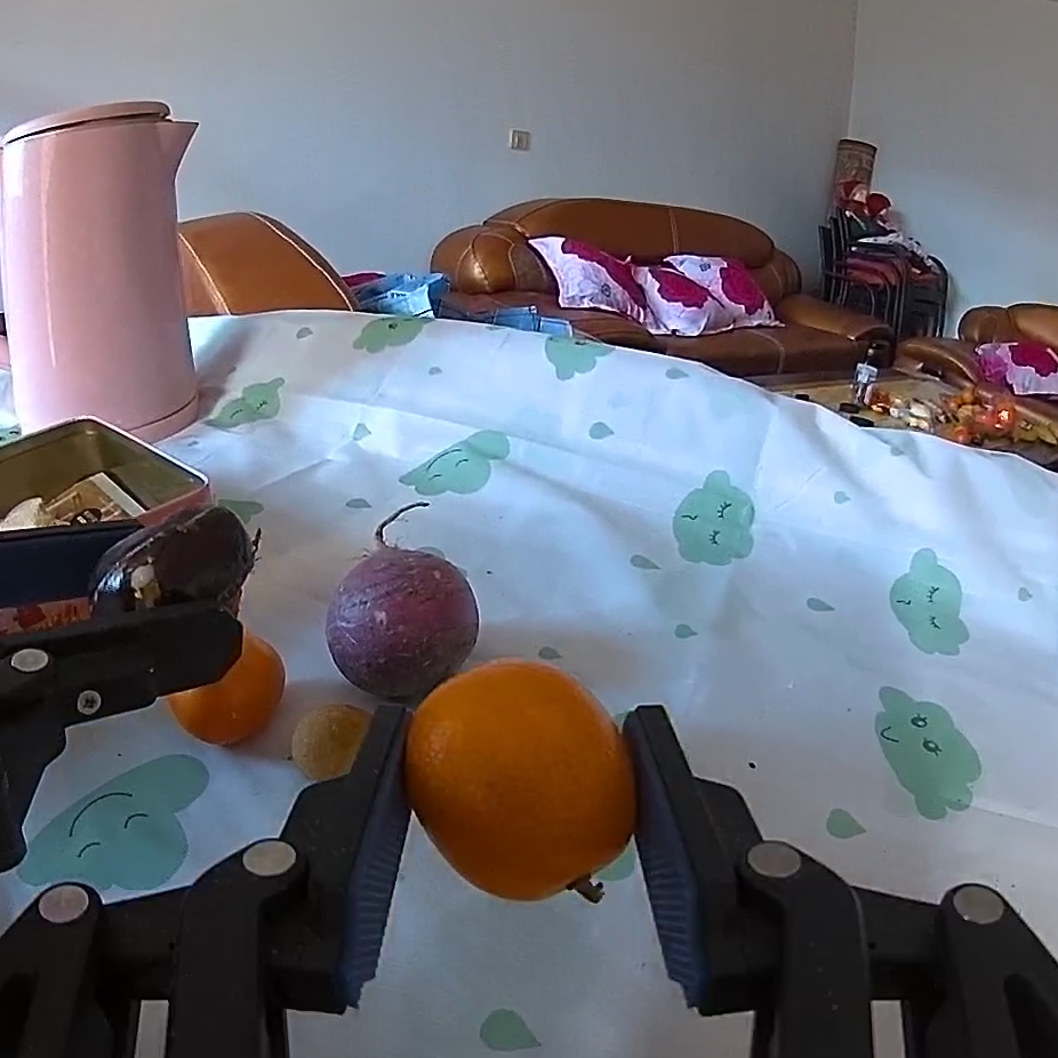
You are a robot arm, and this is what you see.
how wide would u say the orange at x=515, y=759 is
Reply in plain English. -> It's about 1.3 inches across.
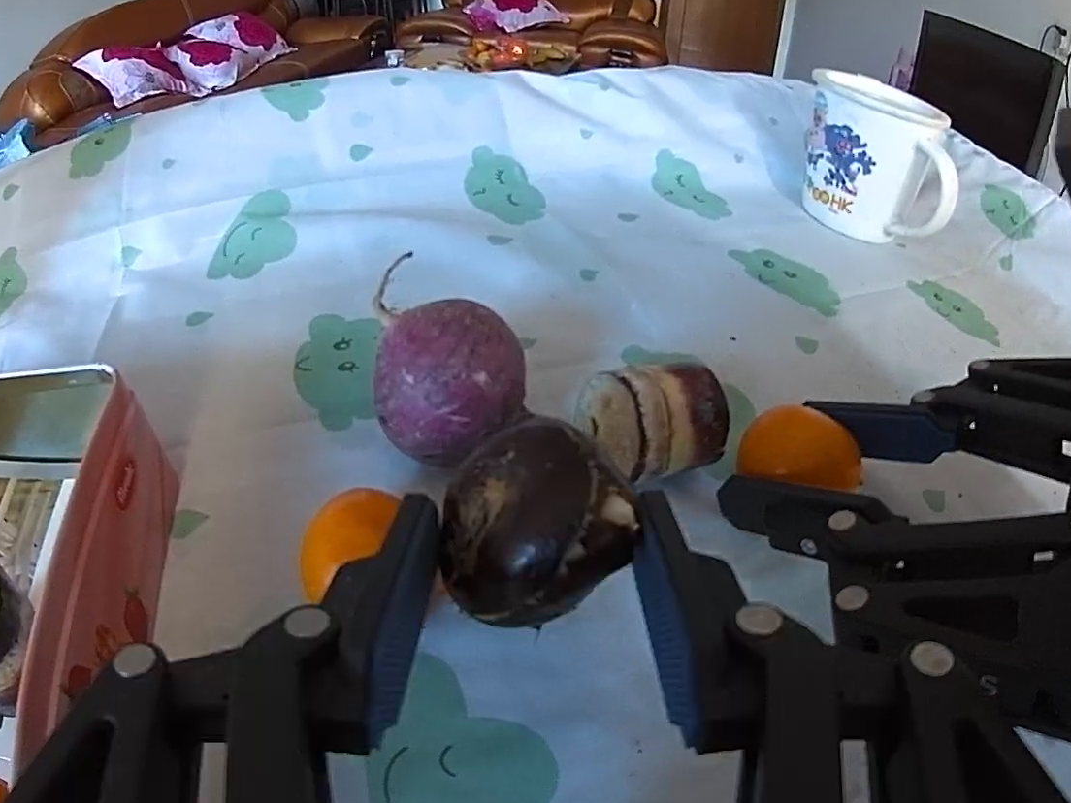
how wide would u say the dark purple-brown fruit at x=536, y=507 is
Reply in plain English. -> It's about 1.5 inches across.
